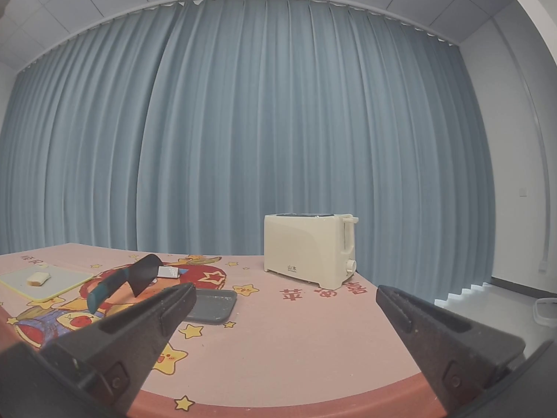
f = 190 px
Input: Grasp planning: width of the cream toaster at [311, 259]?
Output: 16 centimeters.
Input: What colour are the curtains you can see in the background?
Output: Greyish blue.
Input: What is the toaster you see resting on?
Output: The toaster is on the table with the patterned cloth.
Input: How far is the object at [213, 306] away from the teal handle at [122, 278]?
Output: 18 centimeters.
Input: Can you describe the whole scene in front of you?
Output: I see a table covered with a pink, star-patterned cloth, with a toaster, a dark shallow tray and a few other small items on it. Behind the table is a wall of long, closed curtains, and a pale wall is on the right. My two dark gripper fingers reach in from the bottom of the view.
